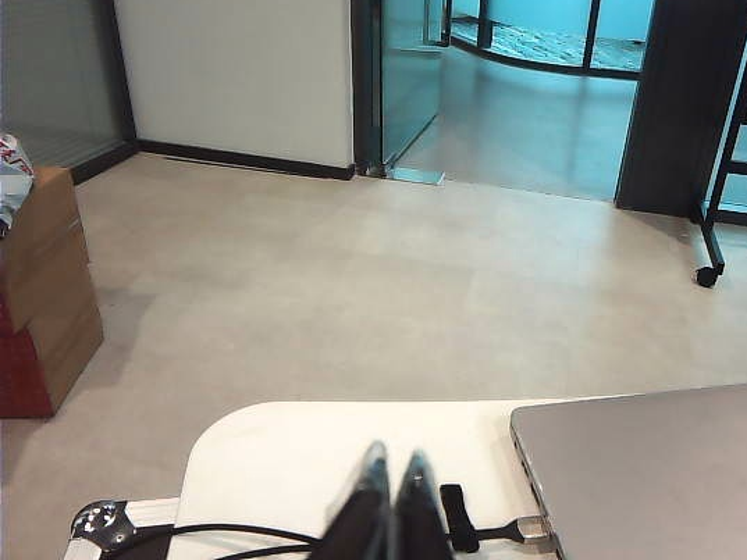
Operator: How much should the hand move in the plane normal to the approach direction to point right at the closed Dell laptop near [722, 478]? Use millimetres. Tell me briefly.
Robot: Shift 167 millimetres to the right and 238 millimetres down.
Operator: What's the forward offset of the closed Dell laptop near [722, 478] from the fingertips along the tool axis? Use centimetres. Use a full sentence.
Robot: The fingertips would draw level with the closed Dell laptop near [722, 478] after a forward move of 19.8 centimetres.
